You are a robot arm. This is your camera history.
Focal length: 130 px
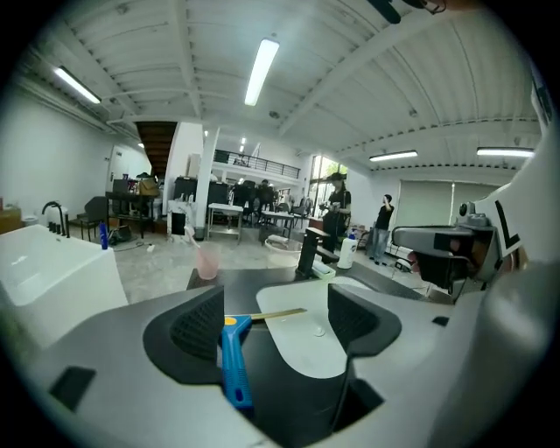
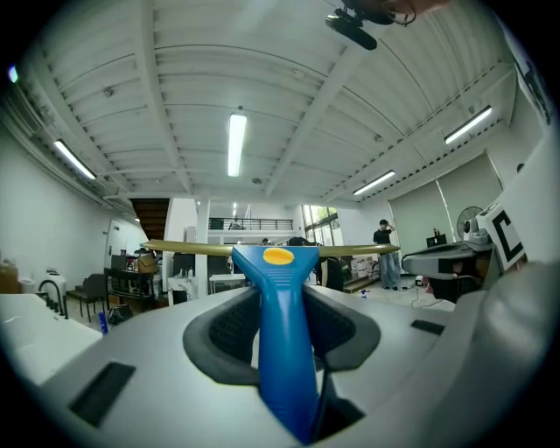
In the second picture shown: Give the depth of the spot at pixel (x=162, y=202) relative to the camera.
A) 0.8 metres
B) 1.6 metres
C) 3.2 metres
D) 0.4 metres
C) 3.2 metres

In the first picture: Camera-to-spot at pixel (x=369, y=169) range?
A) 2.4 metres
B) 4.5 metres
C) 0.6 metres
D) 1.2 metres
B) 4.5 metres

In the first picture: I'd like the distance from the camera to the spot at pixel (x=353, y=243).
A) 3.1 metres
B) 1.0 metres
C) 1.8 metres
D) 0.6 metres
D) 0.6 metres

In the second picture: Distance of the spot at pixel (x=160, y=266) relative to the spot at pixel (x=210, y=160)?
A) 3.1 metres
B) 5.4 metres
A) 3.1 metres

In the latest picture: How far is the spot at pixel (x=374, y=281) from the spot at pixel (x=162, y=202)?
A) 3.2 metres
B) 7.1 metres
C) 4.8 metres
B) 7.1 metres

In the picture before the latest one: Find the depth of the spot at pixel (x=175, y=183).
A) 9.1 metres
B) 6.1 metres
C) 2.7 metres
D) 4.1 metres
C) 2.7 metres

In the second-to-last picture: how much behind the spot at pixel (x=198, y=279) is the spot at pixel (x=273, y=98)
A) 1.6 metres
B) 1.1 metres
A) 1.6 metres

